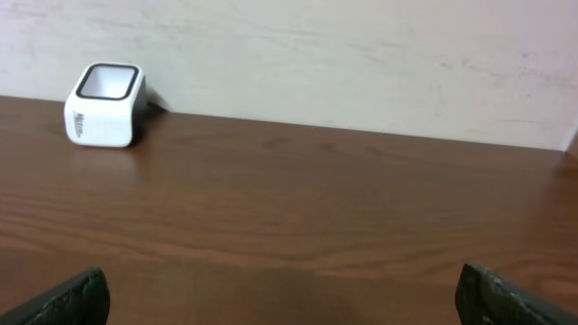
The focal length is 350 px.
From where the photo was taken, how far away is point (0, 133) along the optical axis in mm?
469

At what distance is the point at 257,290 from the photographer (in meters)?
0.293

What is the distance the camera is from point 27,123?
0.506m

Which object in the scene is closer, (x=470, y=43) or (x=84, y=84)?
(x=84, y=84)

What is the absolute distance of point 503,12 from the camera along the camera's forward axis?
1.778ft

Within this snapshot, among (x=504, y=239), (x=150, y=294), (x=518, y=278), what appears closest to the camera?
(x=150, y=294)

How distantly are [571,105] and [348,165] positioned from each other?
1.421 feet

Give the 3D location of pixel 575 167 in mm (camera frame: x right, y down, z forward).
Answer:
(491, 10, 603)

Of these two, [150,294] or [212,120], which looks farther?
[212,120]

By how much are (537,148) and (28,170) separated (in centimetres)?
82.1

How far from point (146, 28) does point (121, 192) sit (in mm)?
289

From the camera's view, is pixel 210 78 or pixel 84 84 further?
pixel 210 78

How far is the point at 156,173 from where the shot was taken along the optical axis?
0.431 m

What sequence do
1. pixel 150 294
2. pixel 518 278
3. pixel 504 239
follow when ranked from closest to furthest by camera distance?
pixel 150 294 < pixel 518 278 < pixel 504 239

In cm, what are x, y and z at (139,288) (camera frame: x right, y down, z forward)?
(-12.5, 10.6, 27.9)

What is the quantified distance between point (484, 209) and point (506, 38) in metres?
0.296

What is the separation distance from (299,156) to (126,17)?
1.130 ft

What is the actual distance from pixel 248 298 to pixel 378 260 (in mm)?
136

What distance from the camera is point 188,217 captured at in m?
0.365

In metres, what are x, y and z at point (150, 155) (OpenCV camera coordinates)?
(-0.192, -0.010, 0.468)

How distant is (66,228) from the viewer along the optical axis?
1.077 feet

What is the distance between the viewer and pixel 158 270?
298 mm

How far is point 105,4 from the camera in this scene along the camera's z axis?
0.519 m
